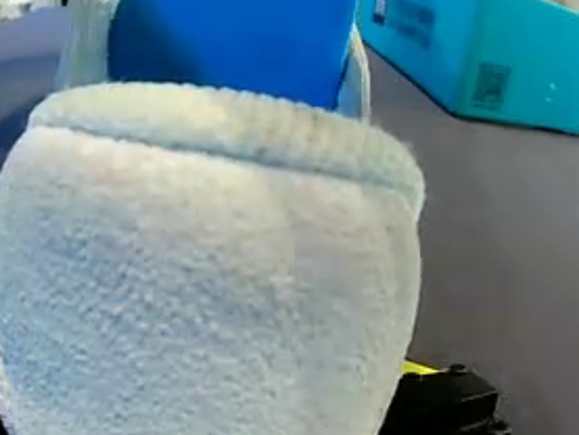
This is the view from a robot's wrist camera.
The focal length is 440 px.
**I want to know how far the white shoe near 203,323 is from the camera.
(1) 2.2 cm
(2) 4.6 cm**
(2) 4.6 cm

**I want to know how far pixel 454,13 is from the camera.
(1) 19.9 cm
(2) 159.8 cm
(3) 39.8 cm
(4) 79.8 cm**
(3) 39.8 cm

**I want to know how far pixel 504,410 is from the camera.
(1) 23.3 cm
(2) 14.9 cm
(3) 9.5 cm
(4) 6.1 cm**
(2) 14.9 cm

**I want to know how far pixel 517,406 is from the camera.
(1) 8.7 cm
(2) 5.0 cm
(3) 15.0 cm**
(3) 15.0 cm

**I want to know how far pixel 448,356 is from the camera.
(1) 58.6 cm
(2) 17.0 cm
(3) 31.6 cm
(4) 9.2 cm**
(2) 17.0 cm

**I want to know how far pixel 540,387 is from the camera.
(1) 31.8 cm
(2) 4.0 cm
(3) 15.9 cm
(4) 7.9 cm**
(3) 15.9 cm

